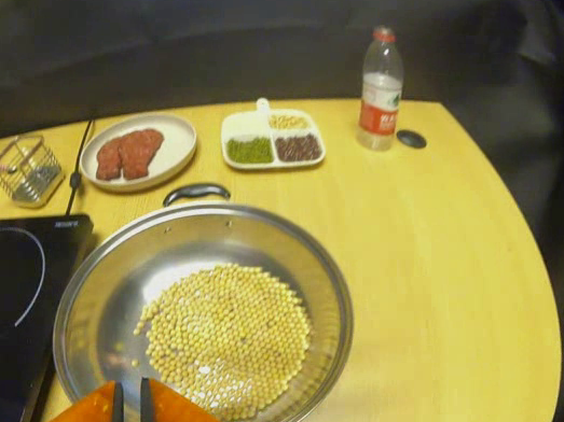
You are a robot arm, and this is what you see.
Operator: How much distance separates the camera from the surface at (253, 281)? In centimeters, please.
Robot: About 35.5 cm
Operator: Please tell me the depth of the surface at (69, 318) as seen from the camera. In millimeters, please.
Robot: About 255 mm
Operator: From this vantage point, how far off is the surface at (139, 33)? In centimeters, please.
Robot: About 49.5 cm
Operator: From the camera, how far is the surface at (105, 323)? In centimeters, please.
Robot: About 28.8 cm
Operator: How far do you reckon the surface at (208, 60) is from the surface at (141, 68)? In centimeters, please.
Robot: About 12.4 cm
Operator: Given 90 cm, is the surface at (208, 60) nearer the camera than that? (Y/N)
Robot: Y
